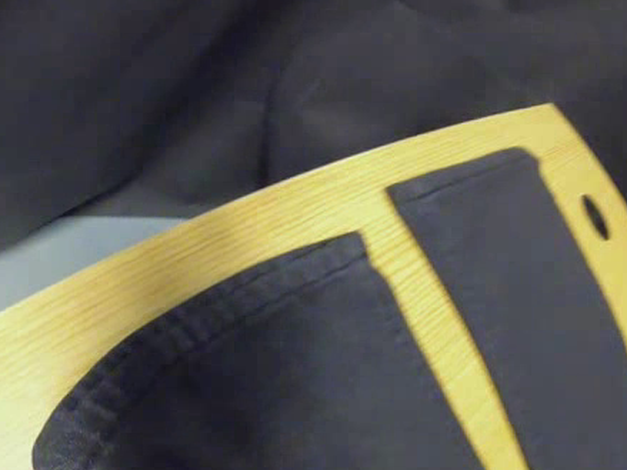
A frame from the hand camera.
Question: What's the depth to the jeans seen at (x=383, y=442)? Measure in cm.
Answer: 18.8 centimetres

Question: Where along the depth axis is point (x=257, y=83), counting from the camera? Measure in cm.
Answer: 82.6 centimetres

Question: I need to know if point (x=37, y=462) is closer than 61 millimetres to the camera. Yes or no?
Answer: No

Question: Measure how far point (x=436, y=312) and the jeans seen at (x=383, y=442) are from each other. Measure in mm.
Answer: 88 millimetres

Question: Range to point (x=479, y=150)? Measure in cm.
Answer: 35.2 centimetres

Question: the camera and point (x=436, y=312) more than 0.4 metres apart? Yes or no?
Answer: No

